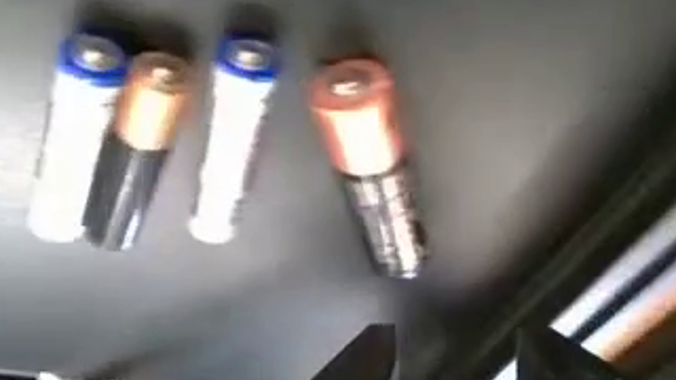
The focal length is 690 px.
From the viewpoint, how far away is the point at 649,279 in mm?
150

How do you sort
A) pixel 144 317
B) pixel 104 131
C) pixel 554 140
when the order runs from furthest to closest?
pixel 144 317 > pixel 554 140 > pixel 104 131

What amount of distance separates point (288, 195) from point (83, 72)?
51 millimetres

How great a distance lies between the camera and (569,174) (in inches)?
5.71

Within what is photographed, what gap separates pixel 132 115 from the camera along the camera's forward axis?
0.11m

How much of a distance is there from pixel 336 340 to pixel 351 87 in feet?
0.29

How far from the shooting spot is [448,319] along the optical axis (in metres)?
0.18

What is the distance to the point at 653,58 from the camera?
0.13m

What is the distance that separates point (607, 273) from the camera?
0.480 ft

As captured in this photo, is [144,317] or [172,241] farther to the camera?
[144,317]

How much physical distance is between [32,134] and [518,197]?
0.10 metres

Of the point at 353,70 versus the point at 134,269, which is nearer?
the point at 353,70

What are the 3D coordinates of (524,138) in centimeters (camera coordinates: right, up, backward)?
(3.8, 1.0, -13.8)

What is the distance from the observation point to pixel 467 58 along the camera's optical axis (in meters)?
0.12

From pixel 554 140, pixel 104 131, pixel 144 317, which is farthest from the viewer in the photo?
pixel 144 317

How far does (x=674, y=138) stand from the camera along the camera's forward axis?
0.453ft

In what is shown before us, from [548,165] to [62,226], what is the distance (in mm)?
97

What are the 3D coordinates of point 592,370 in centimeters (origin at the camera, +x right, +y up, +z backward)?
(3.2, -2.3, -8.3)

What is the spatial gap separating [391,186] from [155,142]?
0.04 metres

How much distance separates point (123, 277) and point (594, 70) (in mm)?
111

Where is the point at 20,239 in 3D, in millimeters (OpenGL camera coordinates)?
(-67, -11, -148)

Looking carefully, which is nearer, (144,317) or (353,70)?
(353,70)

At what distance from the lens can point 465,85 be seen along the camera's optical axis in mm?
128
